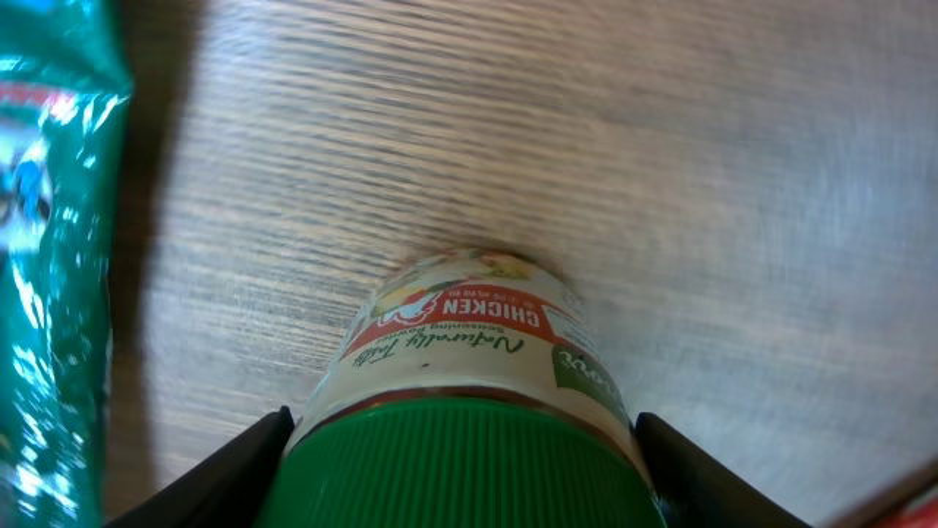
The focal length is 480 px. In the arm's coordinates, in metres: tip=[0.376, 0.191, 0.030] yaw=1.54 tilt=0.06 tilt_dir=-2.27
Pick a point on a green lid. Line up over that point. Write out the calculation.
Green lid: pixel (431, 461)
Going straight down, the gripper lands at: (472, 328)
Gap right in the image ≈ -0.003 m
Gap up in the image ≈ 0.025 m (as if seen from straight overhead; perspective puts the point's pixel below the landing spot)
Image right, in the arm's axes = (cos(yaw), sin(yaw)) = (cos(1.54), sin(1.54)) = (0.031, 1.000)
Image up, in the arm's axes = (-sin(yaw), cos(yaw)) = (-1.000, 0.031)
Move = gap right × image right + gap up × image up = -0.003 × (0.031, 1.000) + 0.025 × (-1.000, 0.031) = (-0.025, -0.002) m
Target = tip + move = (0.376, 0.191) + (-0.025, -0.002) = (0.351, 0.189) m
Length of the move = √((-0.025)² + (-0.002)²) = 0.025 m
Lined up already (within 0.02 m)? 0.025 ≥ 0.02, so no
